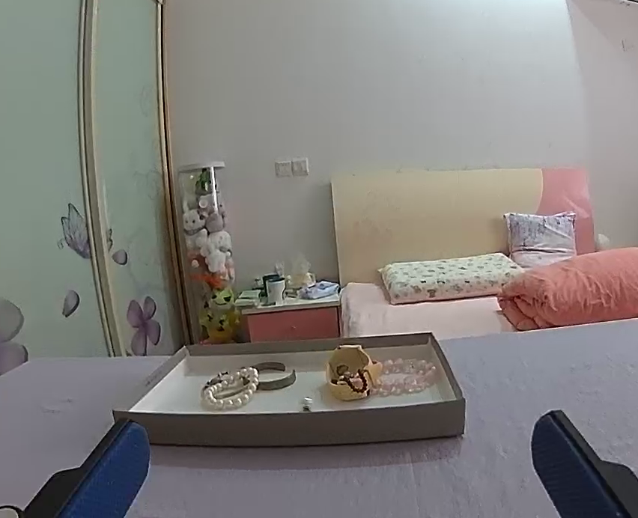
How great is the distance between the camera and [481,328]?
158.4 centimetres

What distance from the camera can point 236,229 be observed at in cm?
253.3

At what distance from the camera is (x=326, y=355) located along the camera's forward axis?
1.895ft

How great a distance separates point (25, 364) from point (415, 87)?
2.332 meters

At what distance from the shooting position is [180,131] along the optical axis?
2.480m

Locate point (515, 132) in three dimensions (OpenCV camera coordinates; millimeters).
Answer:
(1117, -743, 2423)

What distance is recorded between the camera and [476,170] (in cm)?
239.8

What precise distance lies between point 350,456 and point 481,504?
0.123 metres

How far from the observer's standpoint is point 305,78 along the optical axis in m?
2.434

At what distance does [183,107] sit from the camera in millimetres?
2464

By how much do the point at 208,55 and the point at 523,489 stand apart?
2650mm

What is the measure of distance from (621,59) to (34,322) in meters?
3.384

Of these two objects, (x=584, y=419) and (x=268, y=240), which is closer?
(x=584, y=419)

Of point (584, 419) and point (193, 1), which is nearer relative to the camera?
point (584, 419)

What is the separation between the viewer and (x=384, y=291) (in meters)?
2.255

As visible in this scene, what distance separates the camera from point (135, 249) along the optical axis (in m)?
2.005

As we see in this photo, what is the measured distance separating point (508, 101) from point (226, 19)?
169.0 centimetres

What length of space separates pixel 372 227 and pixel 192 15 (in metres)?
1.650

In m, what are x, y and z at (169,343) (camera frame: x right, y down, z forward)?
(-0.783, 0.431, 2.305)

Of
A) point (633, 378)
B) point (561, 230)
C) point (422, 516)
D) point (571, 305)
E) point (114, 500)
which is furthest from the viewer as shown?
point (561, 230)

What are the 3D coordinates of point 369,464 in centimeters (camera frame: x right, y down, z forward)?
(4.0, 16.4, 34.4)

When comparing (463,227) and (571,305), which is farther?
(463,227)

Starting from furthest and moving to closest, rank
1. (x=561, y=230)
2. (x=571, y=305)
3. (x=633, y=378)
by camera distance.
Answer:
(x=561, y=230) > (x=571, y=305) > (x=633, y=378)
